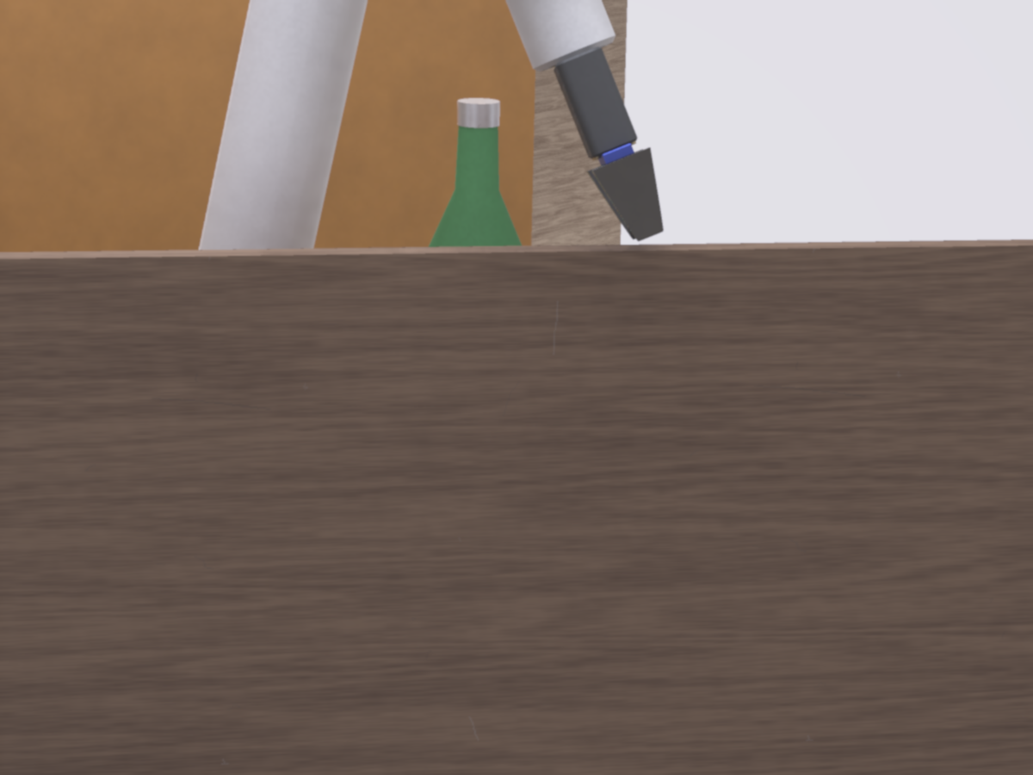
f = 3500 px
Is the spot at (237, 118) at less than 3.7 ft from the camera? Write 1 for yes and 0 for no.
0
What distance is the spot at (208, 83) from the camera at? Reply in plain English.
About 12.9 ft.
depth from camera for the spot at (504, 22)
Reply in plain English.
That's 13.1 ft.
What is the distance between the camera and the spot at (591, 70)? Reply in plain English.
Its depth is about 6.4 ft.
